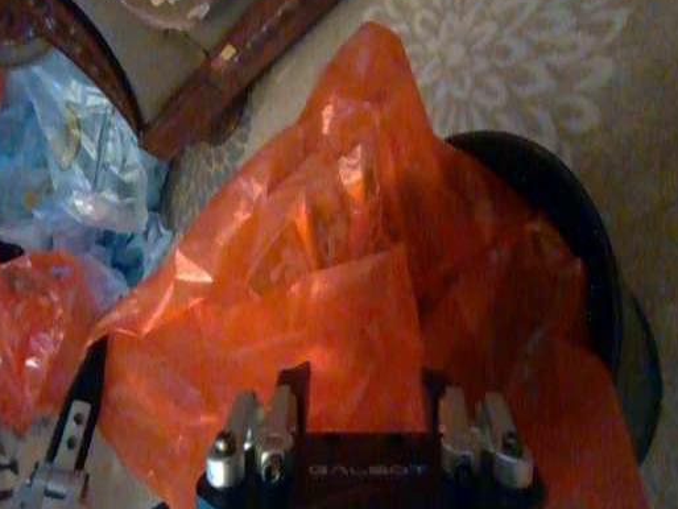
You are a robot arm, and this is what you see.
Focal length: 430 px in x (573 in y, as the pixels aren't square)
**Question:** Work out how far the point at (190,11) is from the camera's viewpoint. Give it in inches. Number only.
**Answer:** 25.1

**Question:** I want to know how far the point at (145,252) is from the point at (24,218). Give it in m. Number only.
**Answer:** 0.304

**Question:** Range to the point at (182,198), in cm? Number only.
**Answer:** 109.3

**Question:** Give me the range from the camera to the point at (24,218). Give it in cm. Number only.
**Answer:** 105.9

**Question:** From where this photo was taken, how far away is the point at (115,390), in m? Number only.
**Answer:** 0.248

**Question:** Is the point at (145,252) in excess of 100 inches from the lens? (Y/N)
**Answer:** N.

